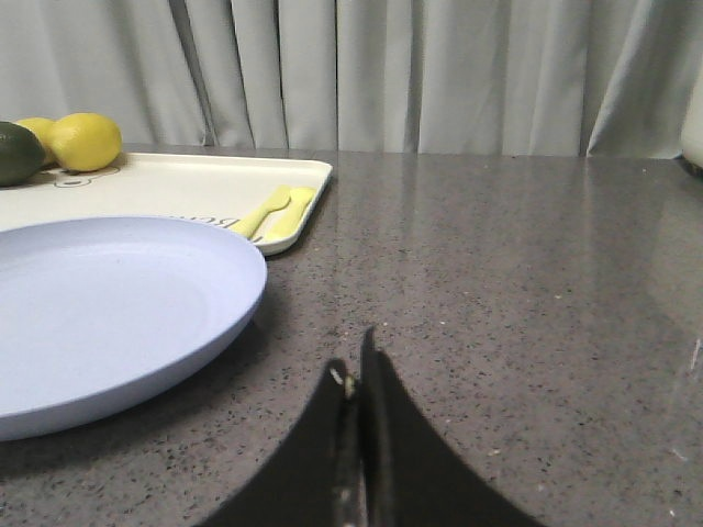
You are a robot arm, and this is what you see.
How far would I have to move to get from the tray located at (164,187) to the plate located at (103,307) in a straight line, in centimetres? 26.6
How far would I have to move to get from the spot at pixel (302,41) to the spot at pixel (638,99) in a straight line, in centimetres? 44.3
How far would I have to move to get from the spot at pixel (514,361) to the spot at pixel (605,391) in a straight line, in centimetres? 4.5
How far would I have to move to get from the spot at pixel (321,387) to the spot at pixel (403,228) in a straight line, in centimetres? 38.4
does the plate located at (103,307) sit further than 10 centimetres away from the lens yes
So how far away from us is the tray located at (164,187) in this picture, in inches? 22.6
